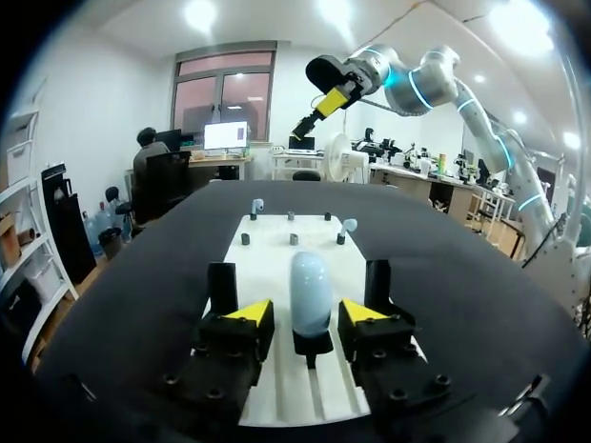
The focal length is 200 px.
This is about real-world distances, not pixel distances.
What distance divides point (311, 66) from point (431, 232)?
372 mm

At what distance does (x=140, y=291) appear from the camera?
0.484 feet

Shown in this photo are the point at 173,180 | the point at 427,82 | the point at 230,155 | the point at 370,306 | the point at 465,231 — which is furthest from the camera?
the point at 230,155

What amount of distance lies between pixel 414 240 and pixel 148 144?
2.166m

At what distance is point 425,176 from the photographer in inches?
53.19

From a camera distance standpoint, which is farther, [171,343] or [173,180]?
[173,180]

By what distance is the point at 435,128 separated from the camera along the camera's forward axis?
2404 mm

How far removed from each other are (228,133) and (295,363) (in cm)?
235.0

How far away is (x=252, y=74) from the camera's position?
2276mm

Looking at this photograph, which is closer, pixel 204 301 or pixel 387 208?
pixel 204 301

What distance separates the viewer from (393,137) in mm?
2485

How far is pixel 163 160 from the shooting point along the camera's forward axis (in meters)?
1.316

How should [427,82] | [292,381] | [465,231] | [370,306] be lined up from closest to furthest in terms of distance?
[292,381]
[370,306]
[427,82]
[465,231]

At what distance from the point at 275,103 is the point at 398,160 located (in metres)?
1.765

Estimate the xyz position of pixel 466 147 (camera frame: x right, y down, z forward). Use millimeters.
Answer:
(3040, -1369, 2425)

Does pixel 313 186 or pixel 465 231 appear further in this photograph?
pixel 313 186

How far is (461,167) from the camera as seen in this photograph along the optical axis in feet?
4.431

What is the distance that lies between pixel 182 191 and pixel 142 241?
1572mm

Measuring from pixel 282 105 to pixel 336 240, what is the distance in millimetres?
2656

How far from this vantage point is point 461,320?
0.389 ft

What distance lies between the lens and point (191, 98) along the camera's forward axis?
234.5cm

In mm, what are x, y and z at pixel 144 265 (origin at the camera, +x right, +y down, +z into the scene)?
(-184, 52, 188)

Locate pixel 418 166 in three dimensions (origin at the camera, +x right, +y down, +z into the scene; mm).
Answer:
(1472, -676, 2015)
